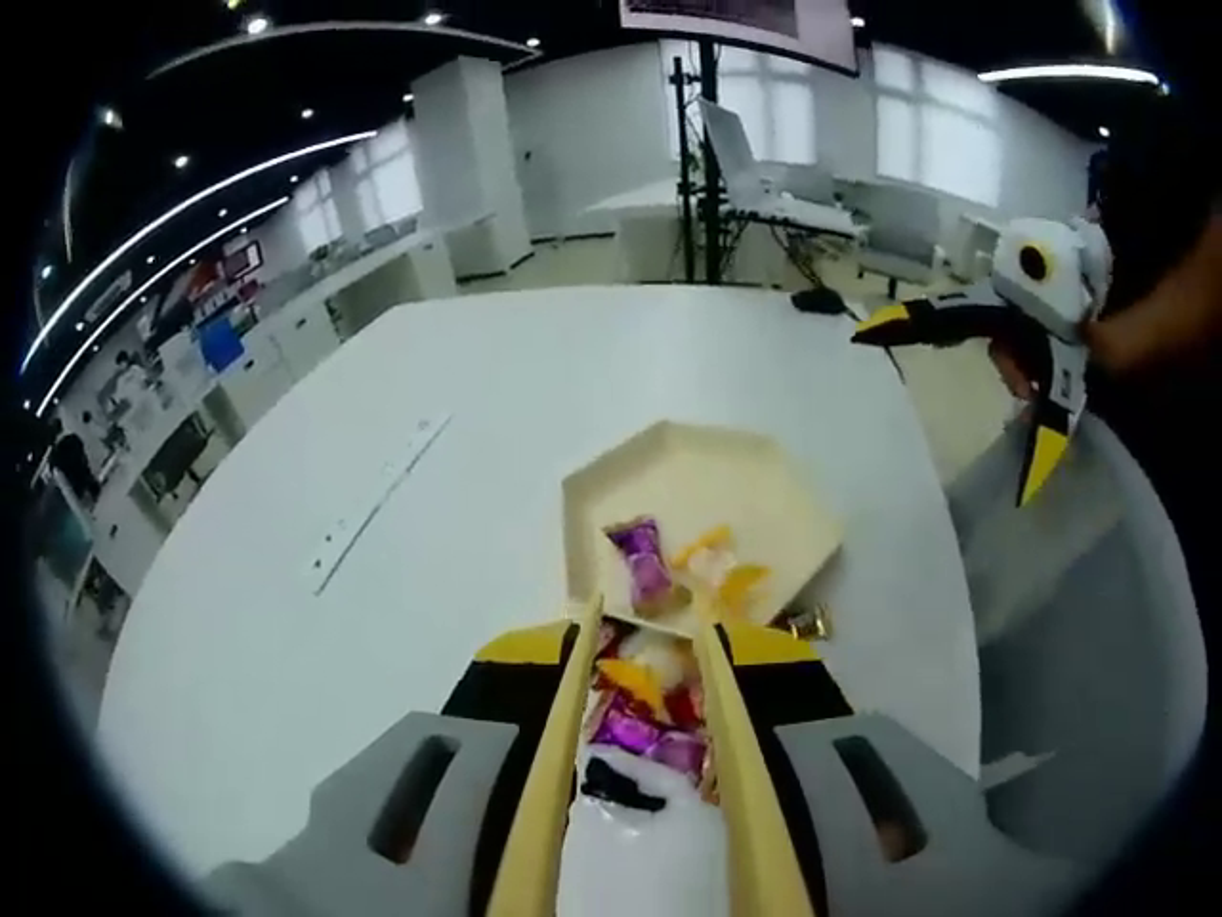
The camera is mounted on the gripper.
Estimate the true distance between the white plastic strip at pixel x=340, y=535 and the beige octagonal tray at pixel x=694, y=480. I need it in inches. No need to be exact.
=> Straight line: 15 in.
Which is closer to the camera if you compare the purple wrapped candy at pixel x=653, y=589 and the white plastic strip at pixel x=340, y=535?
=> The purple wrapped candy, it seems.
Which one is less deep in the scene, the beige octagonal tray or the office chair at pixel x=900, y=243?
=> That's the beige octagonal tray.
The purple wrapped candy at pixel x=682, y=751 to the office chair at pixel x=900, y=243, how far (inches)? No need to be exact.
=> Around 114 in.
